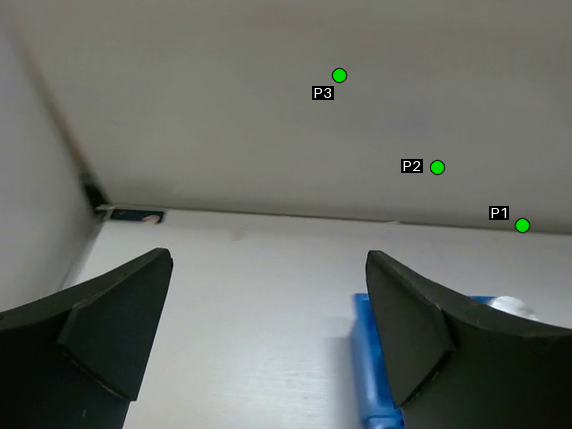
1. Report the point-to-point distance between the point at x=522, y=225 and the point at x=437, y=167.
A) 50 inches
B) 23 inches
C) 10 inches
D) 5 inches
C) 10 inches
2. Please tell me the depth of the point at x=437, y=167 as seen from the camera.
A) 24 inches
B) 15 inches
A) 24 inches
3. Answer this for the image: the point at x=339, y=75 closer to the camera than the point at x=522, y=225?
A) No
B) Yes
B) Yes
